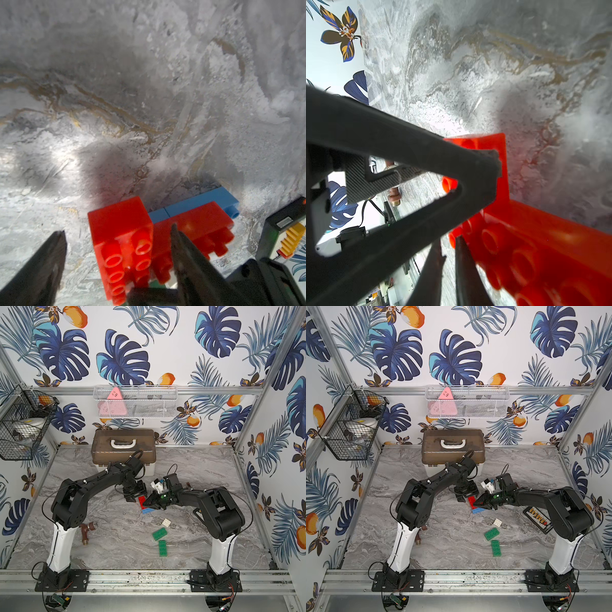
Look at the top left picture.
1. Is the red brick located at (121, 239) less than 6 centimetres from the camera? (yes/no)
No.
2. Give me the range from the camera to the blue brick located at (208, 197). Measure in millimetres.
Somewhere near 165 millimetres.
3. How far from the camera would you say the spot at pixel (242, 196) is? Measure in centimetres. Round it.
Roughly 21 centimetres.
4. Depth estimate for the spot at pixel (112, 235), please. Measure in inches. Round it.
4 inches or so.
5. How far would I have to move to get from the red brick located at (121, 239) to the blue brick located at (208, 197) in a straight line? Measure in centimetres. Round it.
About 10 centimetres.
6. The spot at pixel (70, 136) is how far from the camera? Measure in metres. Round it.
It's about 0.08 metres away.
